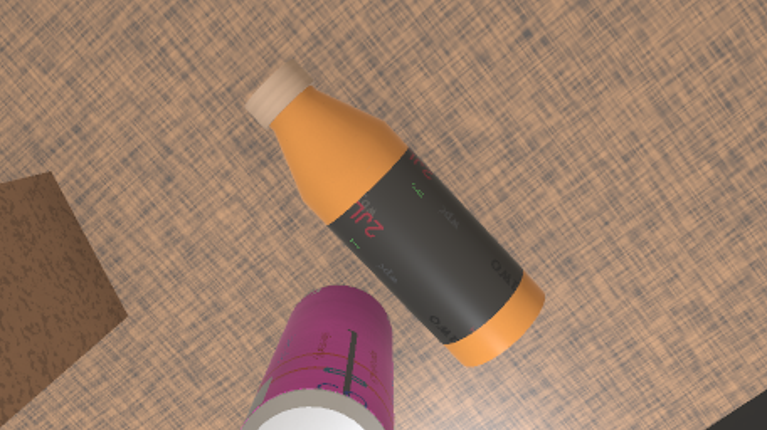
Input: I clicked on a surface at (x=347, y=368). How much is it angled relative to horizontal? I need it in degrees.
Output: approximately 90 deg
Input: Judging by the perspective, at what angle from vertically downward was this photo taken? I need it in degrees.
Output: approximately 10 deg
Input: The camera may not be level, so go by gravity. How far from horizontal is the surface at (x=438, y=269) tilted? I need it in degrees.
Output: approximately 0 deg
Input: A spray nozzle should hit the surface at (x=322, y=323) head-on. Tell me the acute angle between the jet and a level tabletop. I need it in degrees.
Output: approximately 0 deg
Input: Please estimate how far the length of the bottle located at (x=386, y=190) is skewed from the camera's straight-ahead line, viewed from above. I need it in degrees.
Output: approximately 46 deg
